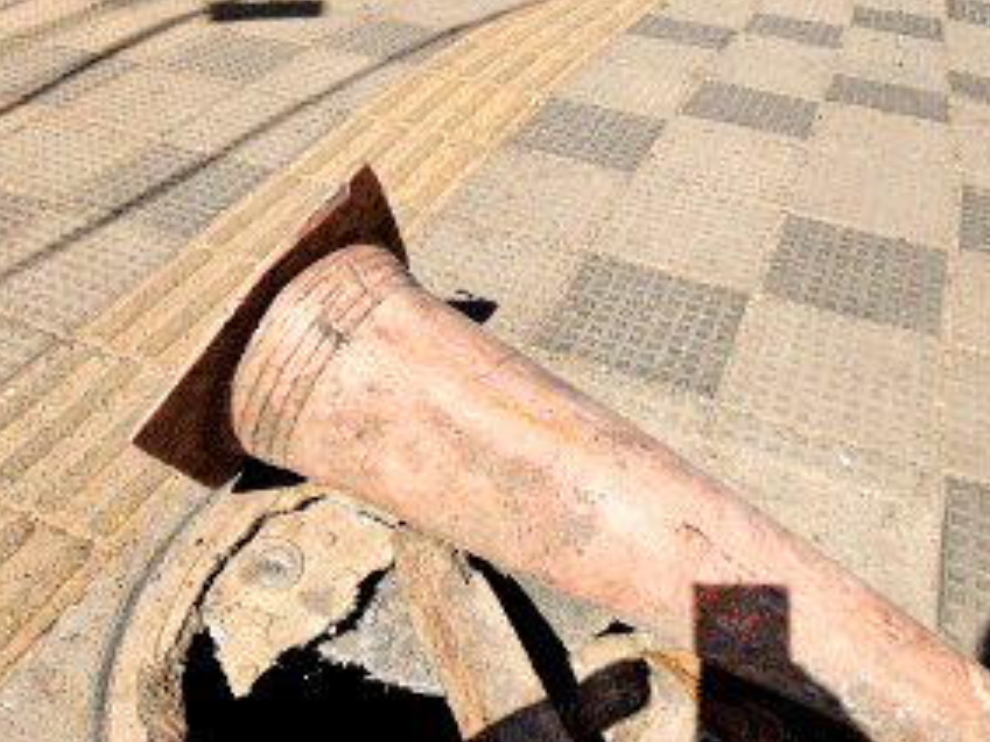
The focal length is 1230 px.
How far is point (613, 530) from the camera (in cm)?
111.0
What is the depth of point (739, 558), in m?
1.080
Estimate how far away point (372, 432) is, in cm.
119.4
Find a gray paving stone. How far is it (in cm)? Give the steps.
Location: (834, 379)
Edge pixels: (736, 348), (932, 407)
Size in pixels = √((932 - 736)² + (407 - 348)²) = 205 px
Actual size ≈ 26.0 cm
Distance from the camera = focal length × actual size / size in pixels = 1230 × 26.0 / 205 = 156.0 cm
